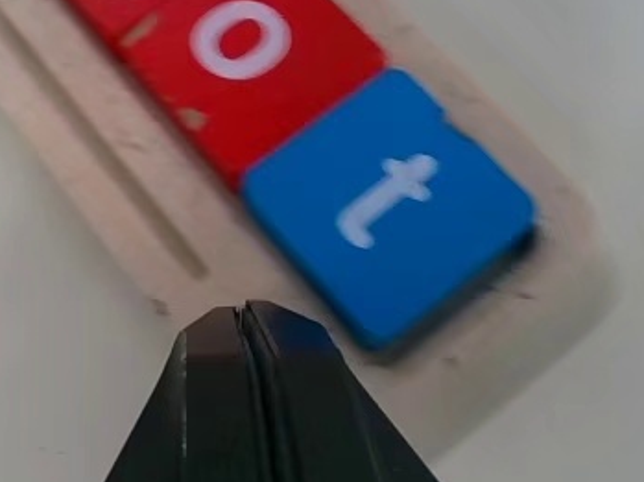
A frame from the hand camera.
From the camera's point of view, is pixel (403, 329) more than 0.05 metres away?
yep
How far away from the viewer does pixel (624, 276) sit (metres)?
0.117 metres from the camera.
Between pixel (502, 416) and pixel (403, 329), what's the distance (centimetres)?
Approximately 1.9 centimetres.
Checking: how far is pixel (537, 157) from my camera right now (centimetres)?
The depth is 12.1 centimetres.
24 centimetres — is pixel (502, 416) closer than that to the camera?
yep
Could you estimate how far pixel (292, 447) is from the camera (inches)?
About 2.5 inches from the camera.
